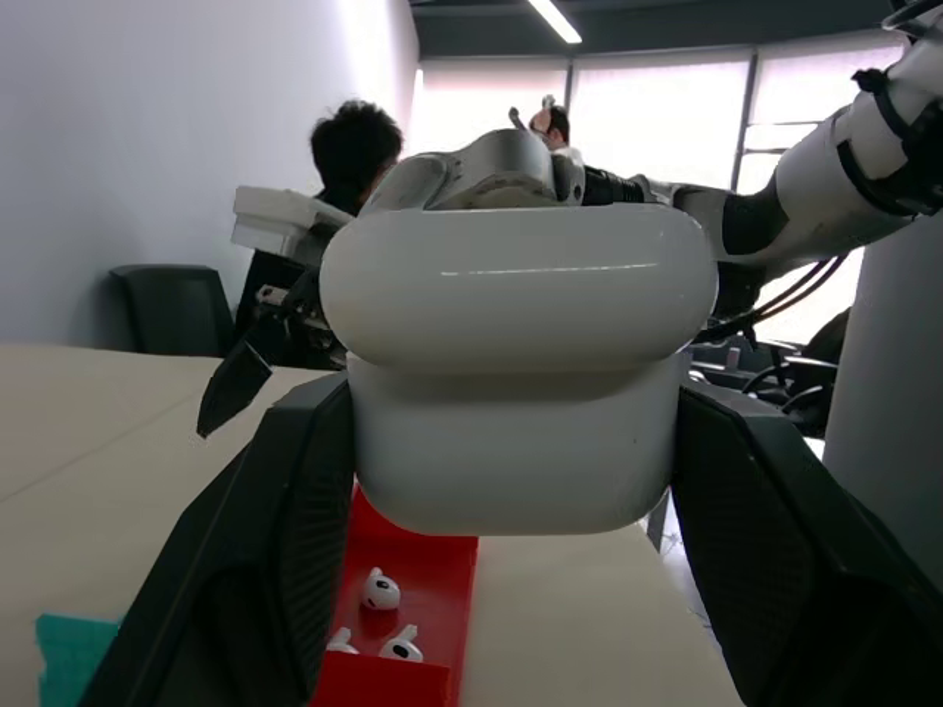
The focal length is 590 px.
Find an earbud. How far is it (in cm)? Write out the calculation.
Position in the image: (380, 592)
Opposite edges: (366, 583), (399, 602)
Size in pixels = √((399 − 366)² + (602 − 583)²) = 38 px
True size ≈ 1.9 cm
Depth = focal length × true size ÷ size in pixels = 590 × 1.9 ÷ 38 = 29.5 cm
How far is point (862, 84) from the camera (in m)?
0.28
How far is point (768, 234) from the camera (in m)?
0.34
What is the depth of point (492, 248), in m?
0.08
